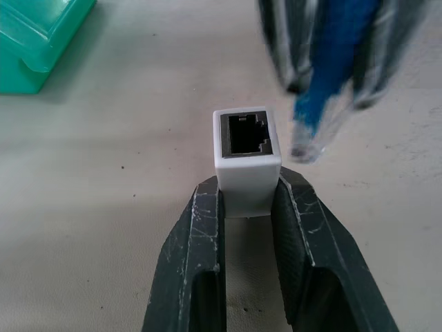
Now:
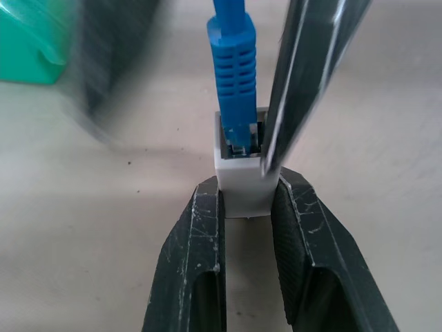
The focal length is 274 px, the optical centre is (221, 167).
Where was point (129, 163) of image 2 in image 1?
[122, 168]
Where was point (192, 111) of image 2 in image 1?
[182, 110]
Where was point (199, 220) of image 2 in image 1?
on the gripper
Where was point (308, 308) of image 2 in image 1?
on the gripper
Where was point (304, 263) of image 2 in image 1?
on the gripper
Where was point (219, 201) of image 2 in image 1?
on the gripper
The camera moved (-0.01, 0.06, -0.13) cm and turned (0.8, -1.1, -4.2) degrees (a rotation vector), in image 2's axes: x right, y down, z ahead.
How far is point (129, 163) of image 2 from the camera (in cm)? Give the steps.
Same point in image 1: (122, 168)
Lens distortion: small
With the camera's turn undone = (122, 168) rotated by (-0.8, 1.1, 4.2) degrees = (128, 165)
Shift in y = 165 − 163 = 2 px, too small to triangulate
Depth ≈ 11.3 cm
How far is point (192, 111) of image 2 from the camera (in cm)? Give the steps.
Same point in image 1: (182, 110)
Lens distortion: small
With the camera's turn undone = (182, 110) rotated by (-0.8, 1.1, 4.2) degrees = (192, 112)
Shift in y = 112 − 111 = 1 px, too small to triangulate
Depth ≈ 12.7 cm
